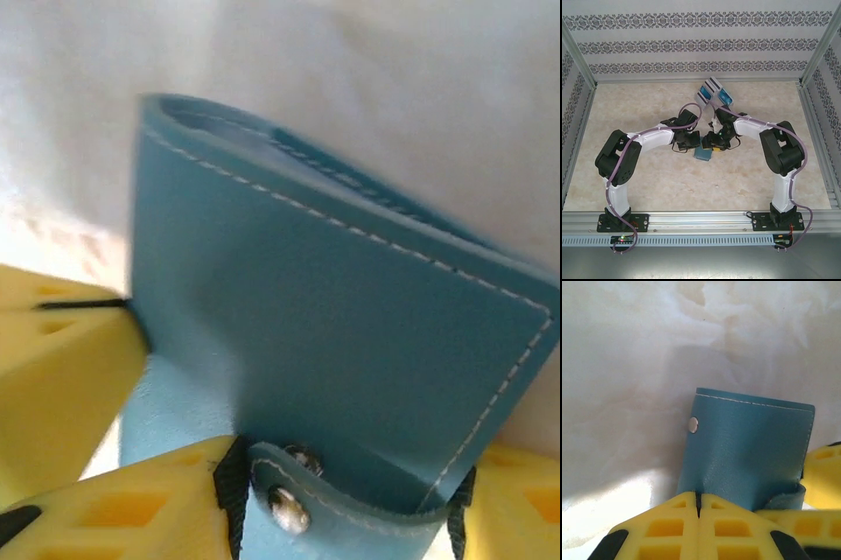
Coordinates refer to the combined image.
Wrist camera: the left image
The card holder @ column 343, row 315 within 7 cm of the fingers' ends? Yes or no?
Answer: yes
